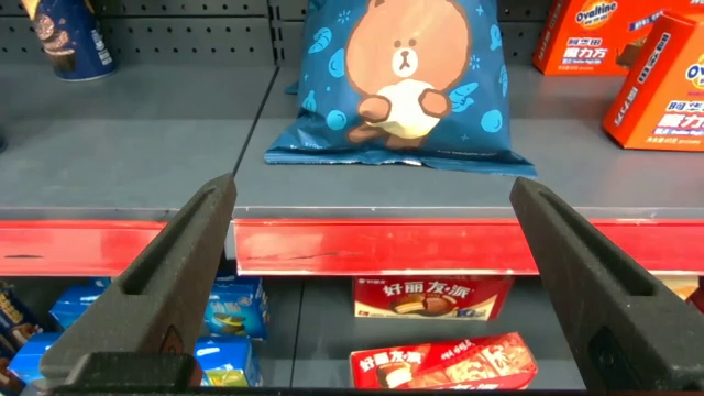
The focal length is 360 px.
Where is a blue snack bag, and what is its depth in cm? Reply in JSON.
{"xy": [402, 83], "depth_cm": 25.5}
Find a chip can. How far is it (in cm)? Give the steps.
Pixel: (72, 39)
Edges: (42, 47), (95, 22)
Size in the image = sqrt((95 - 42)^2 + (47 - 22)^2) = 59 px
Actual size ≈ 6.1 cm
Depth = focal length * actual size / size in the image = 360 * 6.1 / 59 = 37.2 cm
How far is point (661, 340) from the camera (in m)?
0.067
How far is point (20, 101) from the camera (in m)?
0.389
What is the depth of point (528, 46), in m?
0.468
